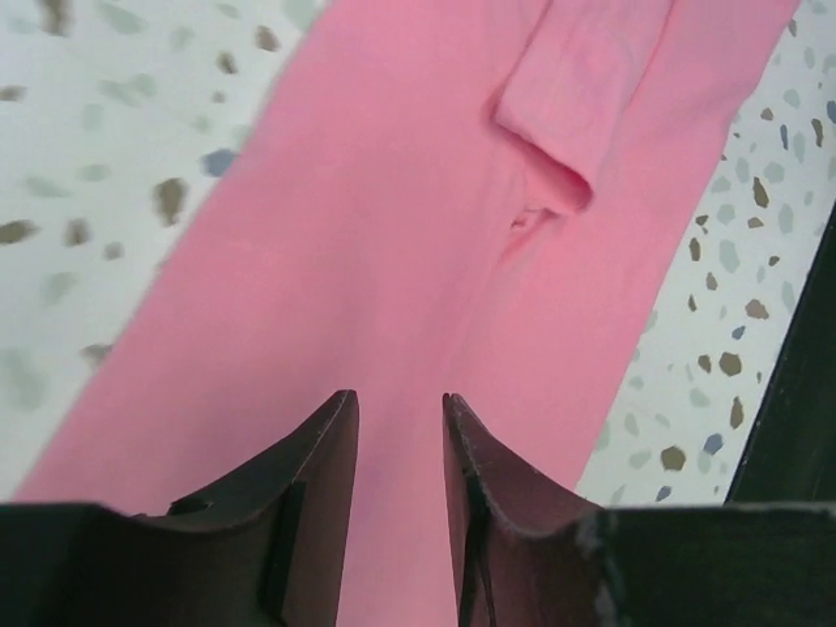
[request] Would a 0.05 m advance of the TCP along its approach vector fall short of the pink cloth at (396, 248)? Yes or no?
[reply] yes
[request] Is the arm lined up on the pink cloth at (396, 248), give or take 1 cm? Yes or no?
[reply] no
